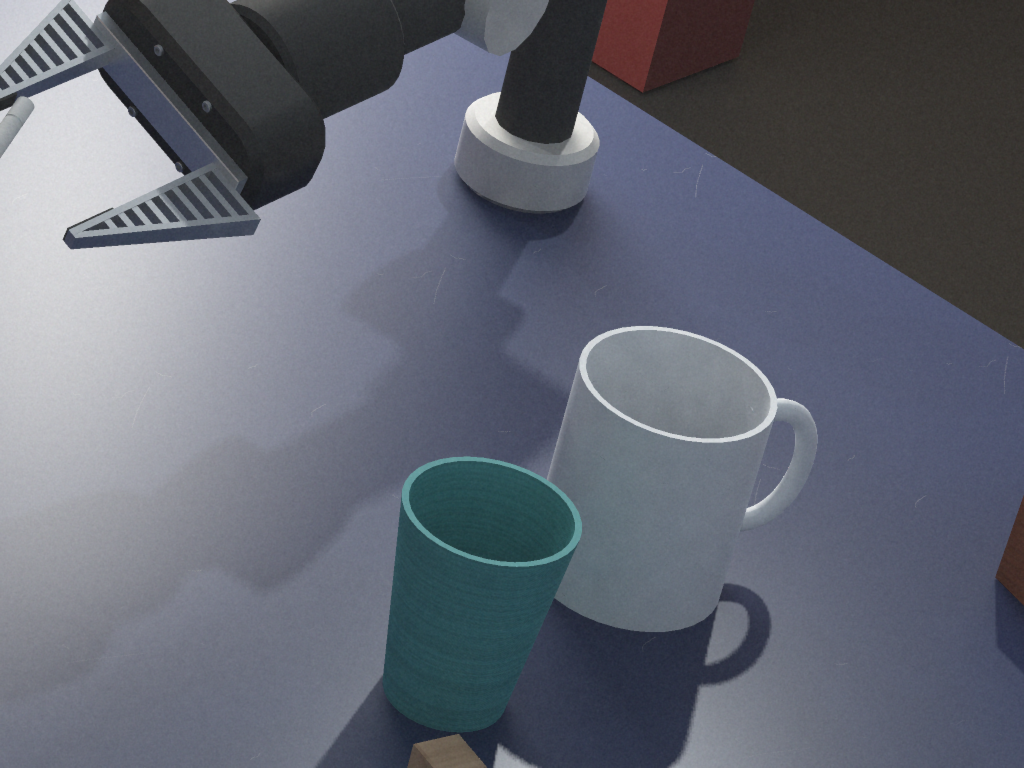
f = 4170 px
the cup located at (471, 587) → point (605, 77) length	1.9 metres.
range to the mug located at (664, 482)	1.8 metres.
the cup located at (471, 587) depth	1.7 metres.
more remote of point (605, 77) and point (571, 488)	Point (605, 77).
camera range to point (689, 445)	1.8 metres.
